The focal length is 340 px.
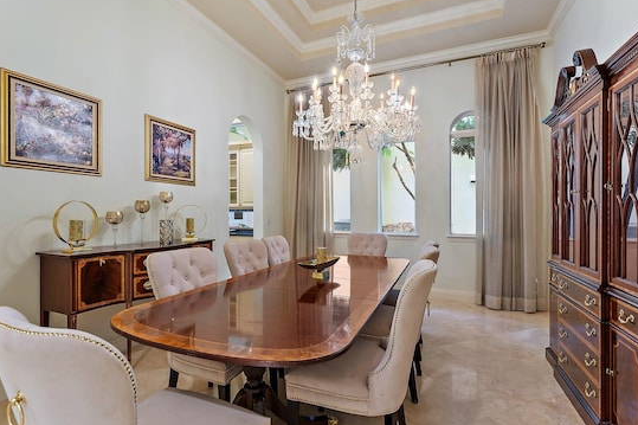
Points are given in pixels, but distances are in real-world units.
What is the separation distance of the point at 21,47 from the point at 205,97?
6.09 feet

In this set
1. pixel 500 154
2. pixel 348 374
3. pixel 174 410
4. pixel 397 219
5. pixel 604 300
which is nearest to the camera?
pixel 174 410

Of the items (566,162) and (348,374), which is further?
(566,162)

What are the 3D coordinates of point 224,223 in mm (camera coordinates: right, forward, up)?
(-1190, 4156, -133)

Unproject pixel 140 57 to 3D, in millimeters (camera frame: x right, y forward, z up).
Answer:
(-1654, 3047, 1428)

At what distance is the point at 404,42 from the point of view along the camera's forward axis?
443cm

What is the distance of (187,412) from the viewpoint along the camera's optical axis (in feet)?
3.87

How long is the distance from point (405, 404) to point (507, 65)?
419 centimetres

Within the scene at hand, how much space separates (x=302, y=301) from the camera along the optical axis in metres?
1.81

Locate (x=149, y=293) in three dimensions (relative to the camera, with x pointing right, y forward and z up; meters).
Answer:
(-1.36, 2.64, -0.65)

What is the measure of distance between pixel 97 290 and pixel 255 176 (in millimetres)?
3083

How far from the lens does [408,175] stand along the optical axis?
5.14 meters

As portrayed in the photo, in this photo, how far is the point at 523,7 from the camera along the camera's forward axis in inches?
149

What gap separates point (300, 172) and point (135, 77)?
2.79m

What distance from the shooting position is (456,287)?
15.5 ft

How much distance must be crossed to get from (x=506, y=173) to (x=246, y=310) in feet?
13.0

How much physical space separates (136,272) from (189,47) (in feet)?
8.28

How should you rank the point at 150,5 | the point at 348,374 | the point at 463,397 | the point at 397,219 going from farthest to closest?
the point at 397,219, the point at 150,5, the point at 463,397, the point at 348,374

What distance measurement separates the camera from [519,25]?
4.14 m

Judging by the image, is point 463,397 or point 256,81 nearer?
point 463,397

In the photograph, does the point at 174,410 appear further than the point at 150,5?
No

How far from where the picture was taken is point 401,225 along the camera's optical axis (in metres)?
5.15

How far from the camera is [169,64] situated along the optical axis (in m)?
3.38
